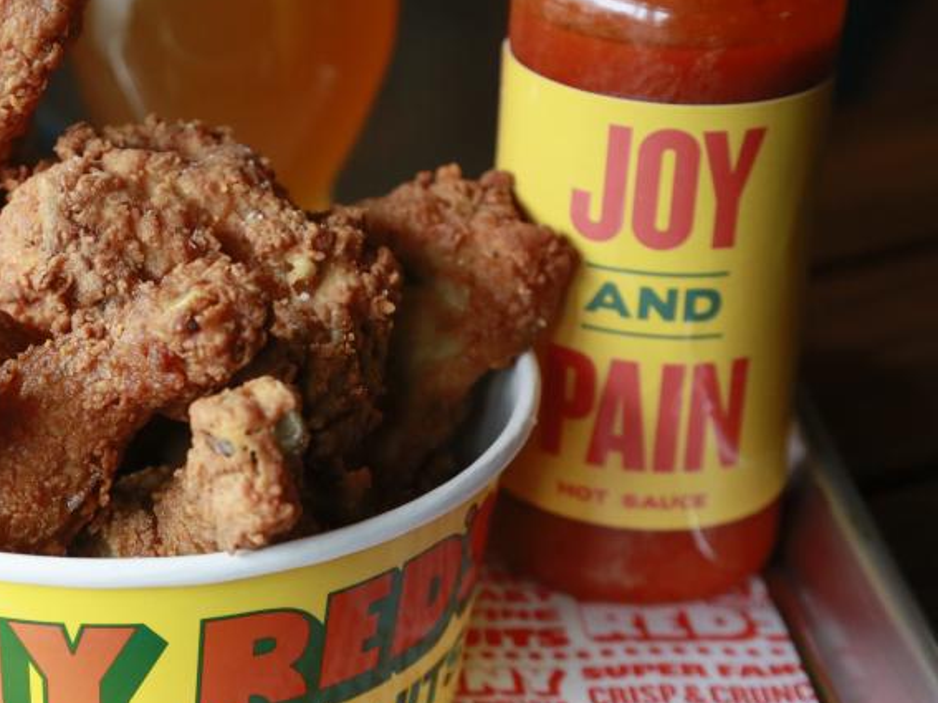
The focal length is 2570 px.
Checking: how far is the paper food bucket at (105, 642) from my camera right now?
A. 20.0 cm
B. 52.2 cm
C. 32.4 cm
B

